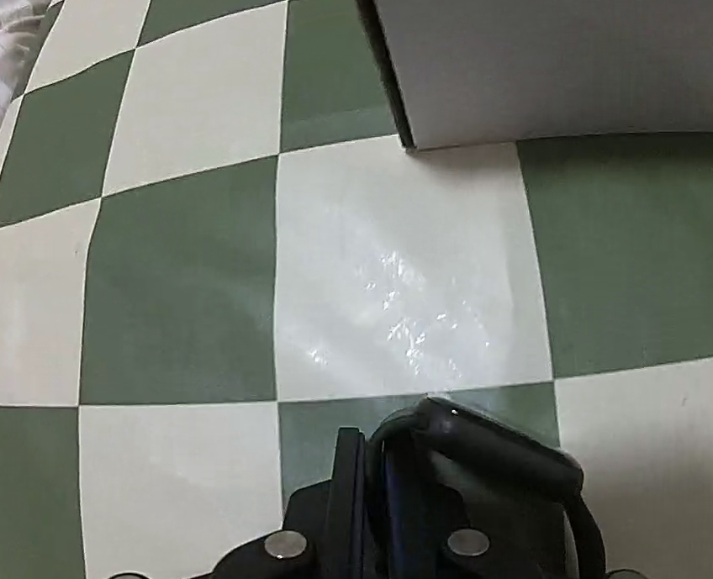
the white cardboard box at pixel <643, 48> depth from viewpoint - 10.4 centimetres.
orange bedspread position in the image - Orange bedspread not found.
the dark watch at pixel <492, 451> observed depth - 9.6 centimetres.
